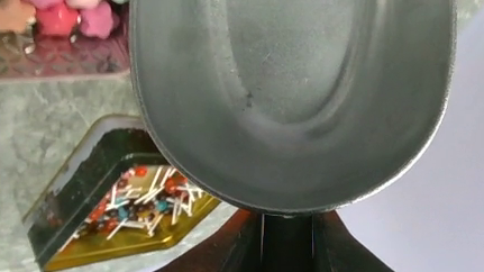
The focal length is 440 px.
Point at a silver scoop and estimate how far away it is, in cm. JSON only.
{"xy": [293, 7], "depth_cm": 12.5}
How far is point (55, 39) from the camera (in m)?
0.257
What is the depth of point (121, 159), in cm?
35.6
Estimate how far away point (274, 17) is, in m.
0.126
